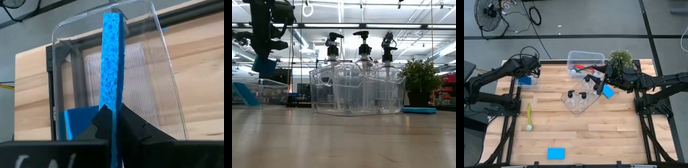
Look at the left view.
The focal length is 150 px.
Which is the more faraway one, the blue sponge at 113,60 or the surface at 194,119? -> the surface at 194,119
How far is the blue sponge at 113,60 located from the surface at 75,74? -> 22.8 centimeters
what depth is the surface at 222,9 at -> 28.3 centimeters
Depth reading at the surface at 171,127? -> 26.1 centimeters
